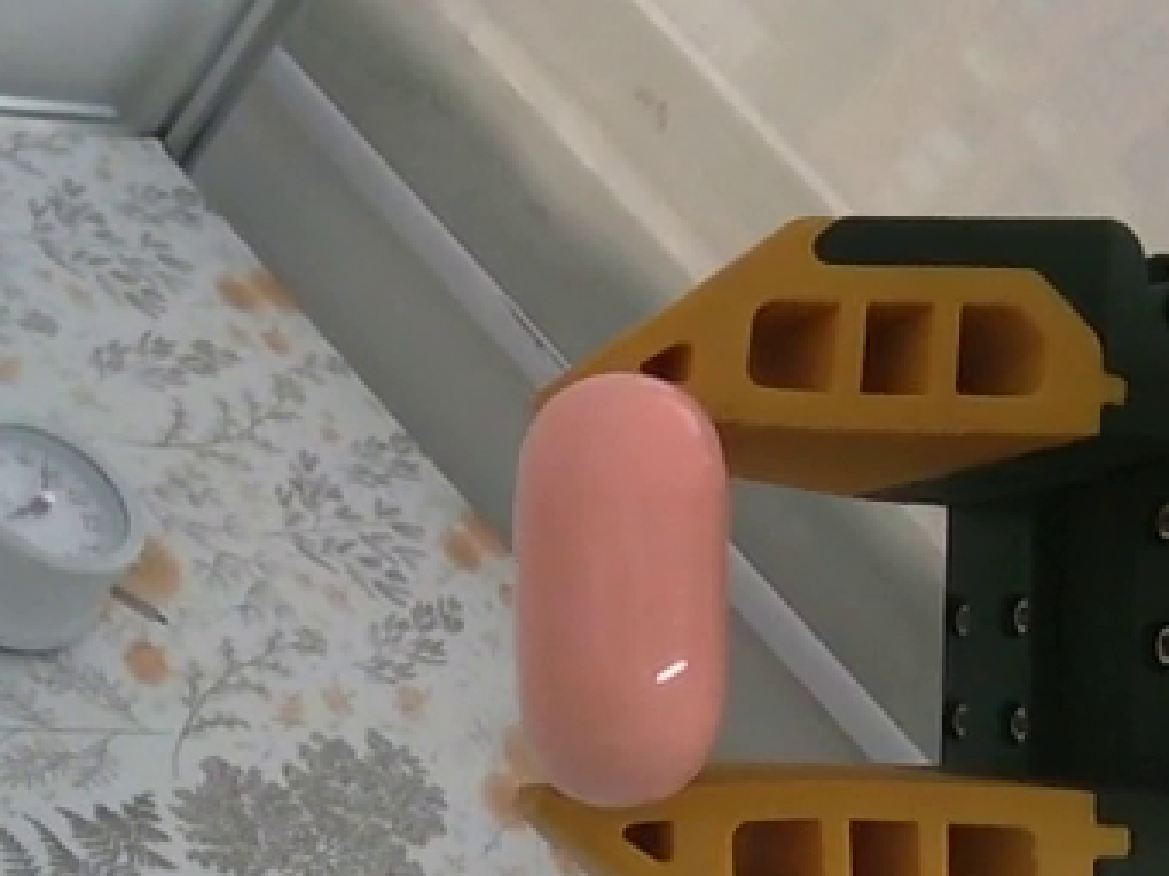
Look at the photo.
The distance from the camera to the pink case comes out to 12.9 centimetres.
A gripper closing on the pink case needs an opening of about 2.0 centimetres.
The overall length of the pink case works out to 4.3 centimetres.
